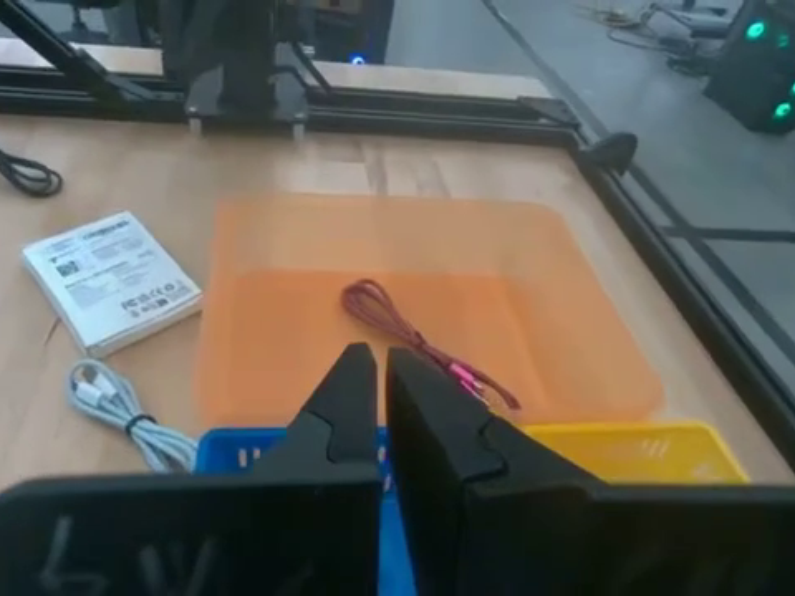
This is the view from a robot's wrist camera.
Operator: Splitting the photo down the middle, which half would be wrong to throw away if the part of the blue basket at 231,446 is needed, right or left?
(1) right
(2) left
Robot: (2) left
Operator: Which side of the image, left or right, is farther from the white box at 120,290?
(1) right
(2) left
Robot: (1) right
